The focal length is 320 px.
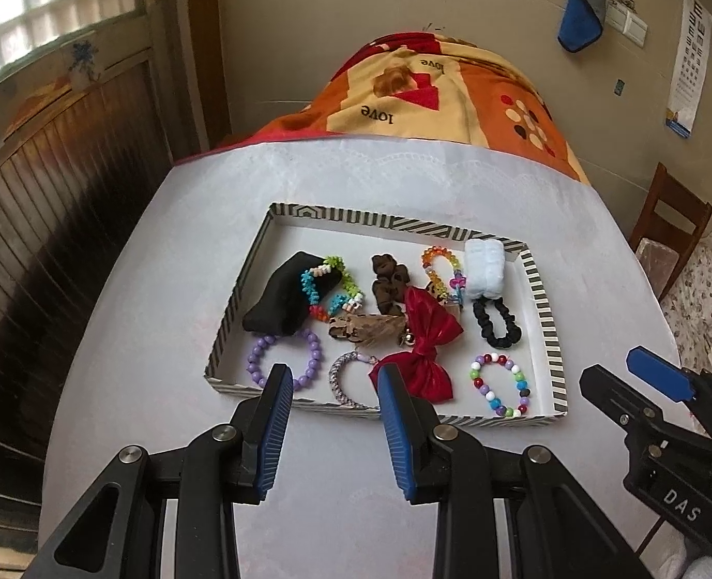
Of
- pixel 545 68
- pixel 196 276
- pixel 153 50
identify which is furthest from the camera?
pixel 545 68

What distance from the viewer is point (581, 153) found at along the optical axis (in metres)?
0.681

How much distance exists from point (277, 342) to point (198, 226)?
0.202 meters

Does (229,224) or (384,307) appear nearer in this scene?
(384,307)

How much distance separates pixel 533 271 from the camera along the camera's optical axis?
34.5cm

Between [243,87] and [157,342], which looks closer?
[157,342]

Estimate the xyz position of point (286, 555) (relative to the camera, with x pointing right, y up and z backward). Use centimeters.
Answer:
(-5.0, -20.6, -17.8)

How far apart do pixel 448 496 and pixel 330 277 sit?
0.278 metres

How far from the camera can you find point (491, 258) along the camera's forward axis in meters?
0.337

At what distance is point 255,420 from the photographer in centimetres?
7.8

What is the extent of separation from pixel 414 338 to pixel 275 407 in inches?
9.06

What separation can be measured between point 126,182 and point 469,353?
590 mm

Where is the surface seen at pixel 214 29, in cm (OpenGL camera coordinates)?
(-30.7, 59.2, -48.7)

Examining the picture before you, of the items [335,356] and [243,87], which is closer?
[335,356]

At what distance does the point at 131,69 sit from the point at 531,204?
2.284ft

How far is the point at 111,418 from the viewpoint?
0.217 metres

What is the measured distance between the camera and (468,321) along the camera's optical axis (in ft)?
1.076

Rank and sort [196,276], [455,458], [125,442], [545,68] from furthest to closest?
1. [545,68]
2. [196,276]
3. [125,442]
4. [455,458]

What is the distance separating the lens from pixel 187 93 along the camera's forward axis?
1.736ft

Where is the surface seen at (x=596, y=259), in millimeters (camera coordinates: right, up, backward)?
(404, 50, -420)

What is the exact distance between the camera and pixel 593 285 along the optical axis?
391 mm

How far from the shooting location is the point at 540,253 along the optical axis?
1.349 feet

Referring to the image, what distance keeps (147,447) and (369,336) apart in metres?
0.230
